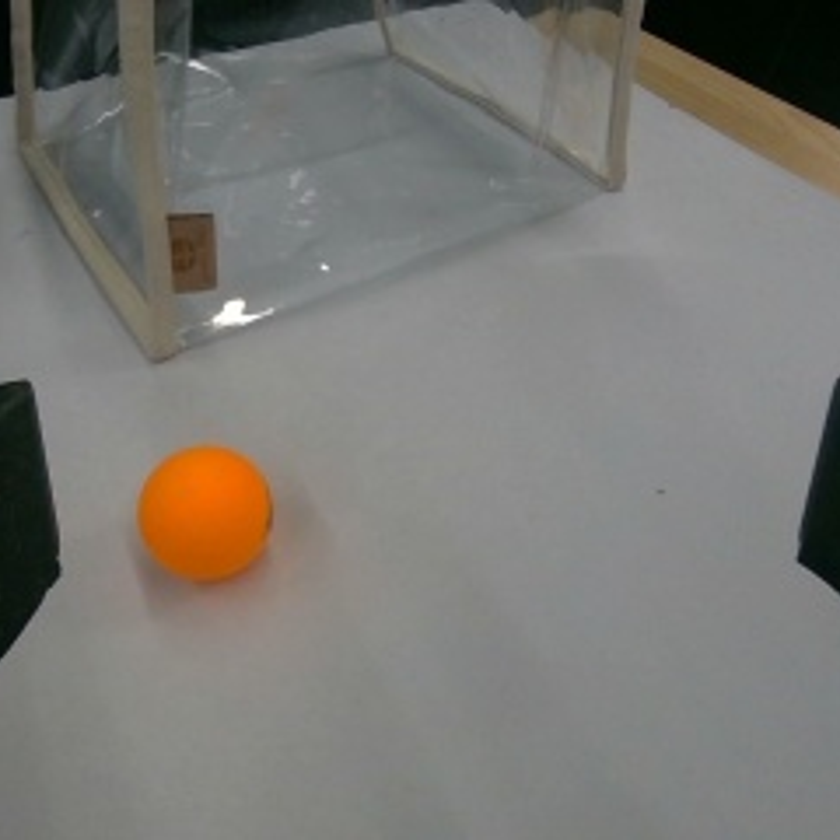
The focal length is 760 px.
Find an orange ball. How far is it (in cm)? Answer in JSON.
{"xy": [204, 512], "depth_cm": 21.4}
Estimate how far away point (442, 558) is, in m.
0.241
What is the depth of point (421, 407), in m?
0.286
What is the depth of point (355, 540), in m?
0.246
